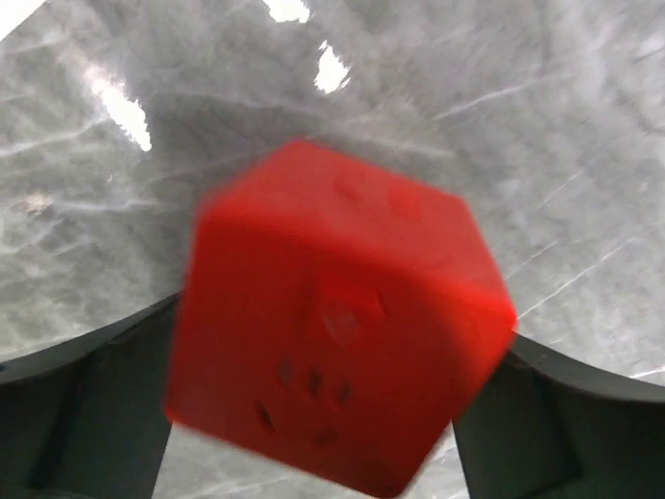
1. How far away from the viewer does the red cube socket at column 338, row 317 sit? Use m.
0.085 meters
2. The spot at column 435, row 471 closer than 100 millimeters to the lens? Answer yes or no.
No
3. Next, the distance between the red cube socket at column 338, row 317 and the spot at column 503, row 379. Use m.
0.039 meters
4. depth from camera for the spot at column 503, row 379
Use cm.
8.8 centimeters
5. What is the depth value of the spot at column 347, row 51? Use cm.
12.6 centimeters
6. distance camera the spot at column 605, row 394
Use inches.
2.4 inches
